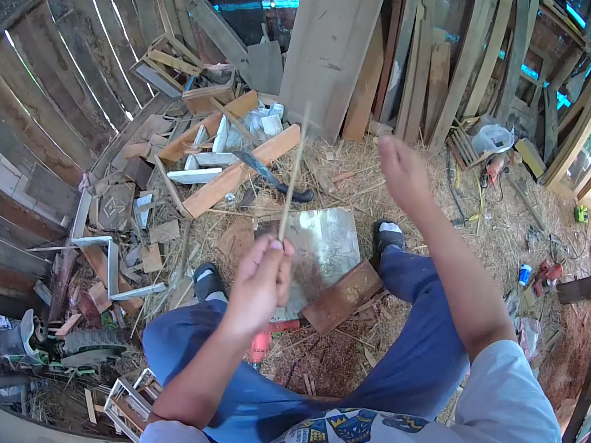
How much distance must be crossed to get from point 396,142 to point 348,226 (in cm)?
44.1

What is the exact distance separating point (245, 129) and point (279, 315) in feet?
2.89

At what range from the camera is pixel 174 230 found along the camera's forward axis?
0.98 meters

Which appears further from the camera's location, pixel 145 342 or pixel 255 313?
pixel 145 342

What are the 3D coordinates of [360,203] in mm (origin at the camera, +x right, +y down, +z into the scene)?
(264, -73, 963)

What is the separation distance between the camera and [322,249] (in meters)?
0.71

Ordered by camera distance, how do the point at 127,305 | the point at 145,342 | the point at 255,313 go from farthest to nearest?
the point at 127,305 > the point at 145,342 > the point at 255,313

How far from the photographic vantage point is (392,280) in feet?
2.13

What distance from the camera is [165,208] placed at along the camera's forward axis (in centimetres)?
104.6

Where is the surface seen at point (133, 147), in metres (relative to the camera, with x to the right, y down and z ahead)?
(-0.945, -0.434, 1.140)

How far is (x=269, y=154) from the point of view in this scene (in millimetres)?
1012

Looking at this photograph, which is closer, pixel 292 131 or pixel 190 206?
pixel 190 206

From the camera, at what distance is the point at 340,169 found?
40.08 inches

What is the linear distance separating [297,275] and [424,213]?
17.51 inches

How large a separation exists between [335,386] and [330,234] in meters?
0.57

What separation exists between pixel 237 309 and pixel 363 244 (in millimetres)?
729

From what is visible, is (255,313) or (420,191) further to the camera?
(420,191)

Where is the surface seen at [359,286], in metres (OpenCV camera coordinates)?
(0.189, 0.193, 0.688)

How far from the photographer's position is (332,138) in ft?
3.41

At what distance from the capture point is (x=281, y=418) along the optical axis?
1.146 feet

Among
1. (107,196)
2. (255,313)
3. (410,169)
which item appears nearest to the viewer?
(255,313)

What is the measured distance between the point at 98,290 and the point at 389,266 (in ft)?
4.18

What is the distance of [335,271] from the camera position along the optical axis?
2.321 ft
